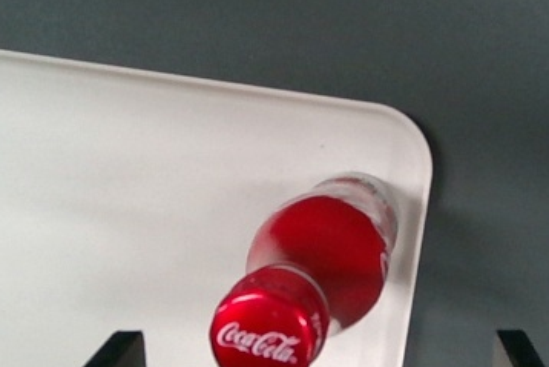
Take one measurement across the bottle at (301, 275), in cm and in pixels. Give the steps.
Real span: about 4.6 cm
Endpoints: (259, 231), (348, 325)
Span in pixels = sqrt((348 - 259)^2 + (325 - 231)^2) = 129 px
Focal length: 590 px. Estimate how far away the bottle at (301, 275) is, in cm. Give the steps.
Distance from the camera = focal length * real span / span in pixels = 590 * 4.6 / 129 = 21.0 cm
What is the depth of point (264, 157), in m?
0.33
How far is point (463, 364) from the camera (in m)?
0.32
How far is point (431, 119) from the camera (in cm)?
32.2
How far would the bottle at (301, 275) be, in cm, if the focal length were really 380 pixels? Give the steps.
Distance from the camera = focal length * real span / span in pixels = 380 * 4.6 / 129 = 13.6 cm
